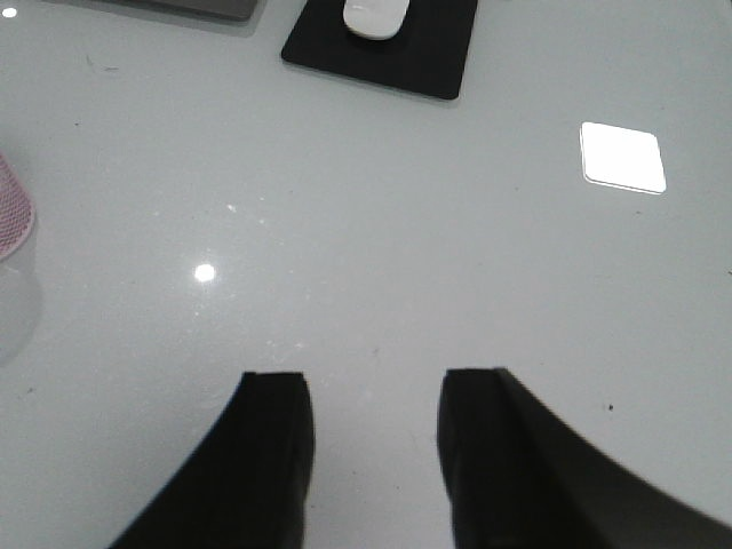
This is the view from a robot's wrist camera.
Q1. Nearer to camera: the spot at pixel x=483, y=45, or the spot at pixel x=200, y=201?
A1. The spot at pixel x=200, y=201.

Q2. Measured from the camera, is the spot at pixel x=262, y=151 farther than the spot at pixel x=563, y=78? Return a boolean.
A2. false

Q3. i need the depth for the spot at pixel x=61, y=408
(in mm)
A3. The spot at pixel x=61, y=408 sits about 318 mm away.

